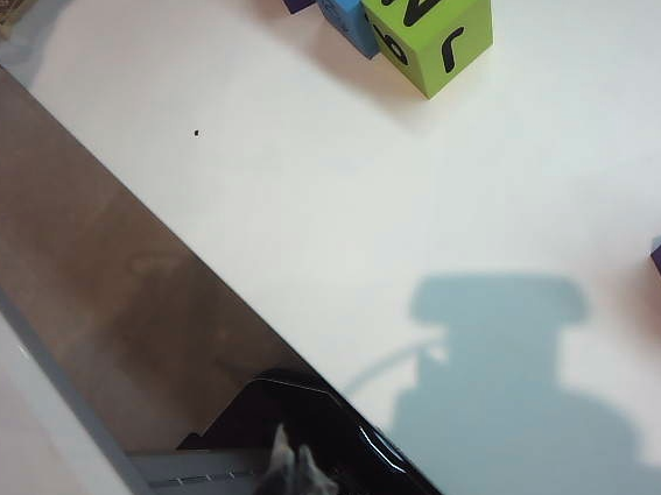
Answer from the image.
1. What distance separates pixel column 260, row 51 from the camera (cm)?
About 37.7 cm.
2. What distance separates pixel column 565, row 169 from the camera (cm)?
About 29.1 cm.
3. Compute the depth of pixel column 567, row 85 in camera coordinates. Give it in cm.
About 30.2 cm.
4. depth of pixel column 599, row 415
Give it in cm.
About 25.7 cm.
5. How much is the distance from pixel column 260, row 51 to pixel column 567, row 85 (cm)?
About 20.3 cm.
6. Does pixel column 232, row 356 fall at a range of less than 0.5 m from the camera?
Nope.
